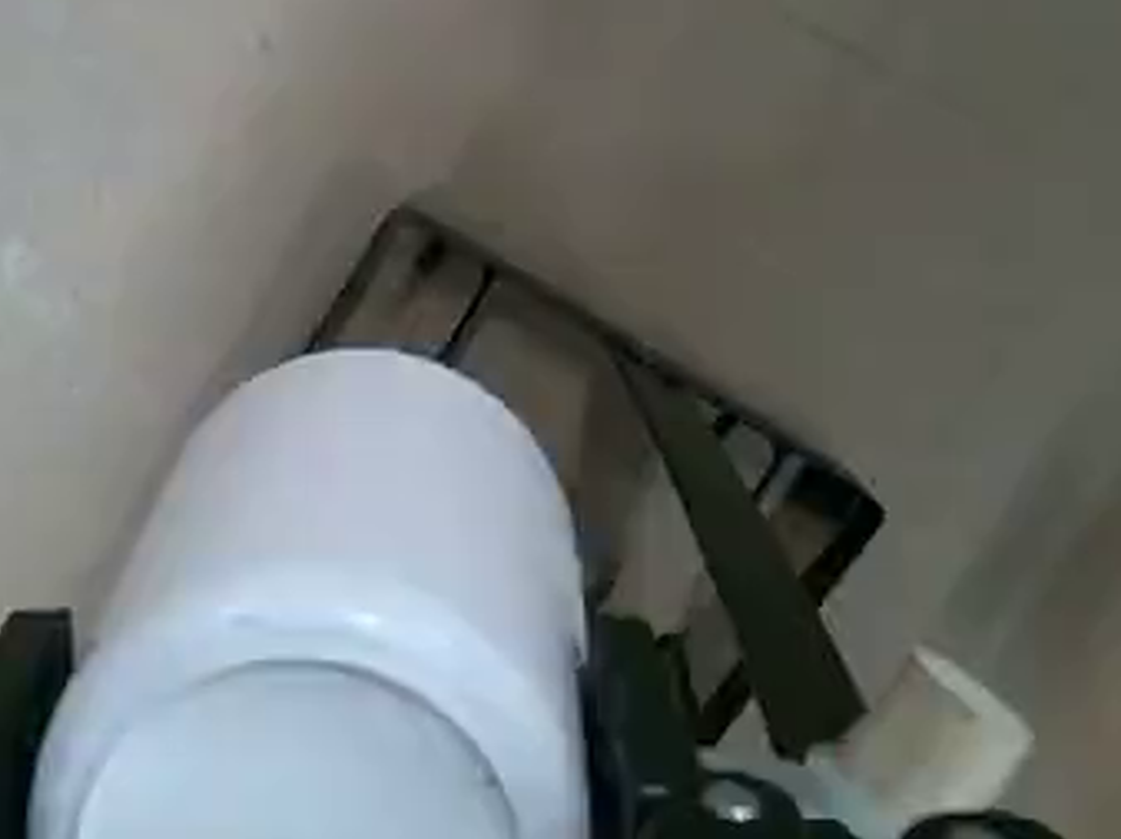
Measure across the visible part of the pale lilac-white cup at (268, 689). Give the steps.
True span ~ 5.3 cm
Endpoints: (67, 689), (578, 689)
Span in pixels = 578 - 67 = 511 px
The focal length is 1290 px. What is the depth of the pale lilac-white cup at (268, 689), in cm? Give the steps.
Distance from the camera = focal length * true span / span in pixels = 1290 * 5.3 / 511 = 13.4 cm
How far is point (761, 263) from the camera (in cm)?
29.5
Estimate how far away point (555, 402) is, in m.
0.301
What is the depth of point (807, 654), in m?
0.155
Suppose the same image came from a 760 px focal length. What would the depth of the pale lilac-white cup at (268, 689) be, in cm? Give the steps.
Distance from the camera = focal length * true span / span in pixels = 760 * 5.3 / 511 = 7.9 cm
